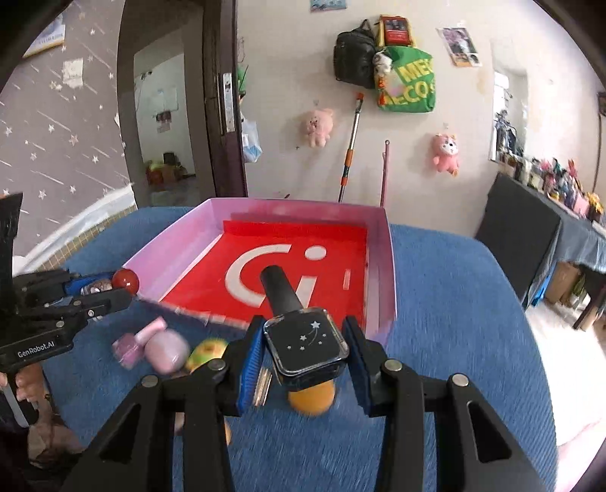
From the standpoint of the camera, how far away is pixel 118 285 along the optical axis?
0.472ft

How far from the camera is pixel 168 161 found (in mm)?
3683

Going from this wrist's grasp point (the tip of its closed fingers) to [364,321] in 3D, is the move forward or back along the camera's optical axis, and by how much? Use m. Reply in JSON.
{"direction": "forward", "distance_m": 0.116}

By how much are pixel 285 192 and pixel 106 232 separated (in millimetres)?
1183

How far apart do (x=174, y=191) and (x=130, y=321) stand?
3.85 m

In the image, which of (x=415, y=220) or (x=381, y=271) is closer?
(x=381, y=271)

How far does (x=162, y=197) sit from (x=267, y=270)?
392.7 cm

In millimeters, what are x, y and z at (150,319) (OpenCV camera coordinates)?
(-199, 74, 249)

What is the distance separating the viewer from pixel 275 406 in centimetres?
17.2

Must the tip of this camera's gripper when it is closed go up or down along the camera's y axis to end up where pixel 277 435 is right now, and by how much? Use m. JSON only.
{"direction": "down", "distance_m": 0.103}

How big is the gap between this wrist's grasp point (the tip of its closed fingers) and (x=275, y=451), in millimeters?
115

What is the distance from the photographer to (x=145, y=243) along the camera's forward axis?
1.358 ft

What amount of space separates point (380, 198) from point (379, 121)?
48.4cm

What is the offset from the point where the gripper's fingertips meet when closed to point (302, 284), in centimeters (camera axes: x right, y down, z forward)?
(-0.2, -0.8, 17.1)

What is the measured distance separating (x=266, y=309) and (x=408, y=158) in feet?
4.23

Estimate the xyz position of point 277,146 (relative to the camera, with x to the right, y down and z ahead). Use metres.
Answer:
(-0.169, -0.740, 1.339)

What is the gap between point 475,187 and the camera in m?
1.11

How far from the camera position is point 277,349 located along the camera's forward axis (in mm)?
96

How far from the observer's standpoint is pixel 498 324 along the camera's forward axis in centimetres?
21.6

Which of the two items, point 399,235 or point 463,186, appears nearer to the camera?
point 399,235

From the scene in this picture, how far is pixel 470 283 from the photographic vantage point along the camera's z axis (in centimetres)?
28.5

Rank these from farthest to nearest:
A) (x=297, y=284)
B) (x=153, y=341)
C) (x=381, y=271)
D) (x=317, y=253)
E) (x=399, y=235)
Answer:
1. (x=399, y=235)
2. (x=317, y=253)
3. (x=297, y=284)
4. (x=381, y=271)
5. (x=153, y=341)

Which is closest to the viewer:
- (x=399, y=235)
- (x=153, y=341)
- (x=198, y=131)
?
(x=153, y=341)

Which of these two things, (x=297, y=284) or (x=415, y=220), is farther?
(x=415, y=220)

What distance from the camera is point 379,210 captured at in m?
0.33

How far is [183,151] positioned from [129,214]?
3869mm

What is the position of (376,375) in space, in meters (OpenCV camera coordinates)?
(0.026, 0.039, 0.072)
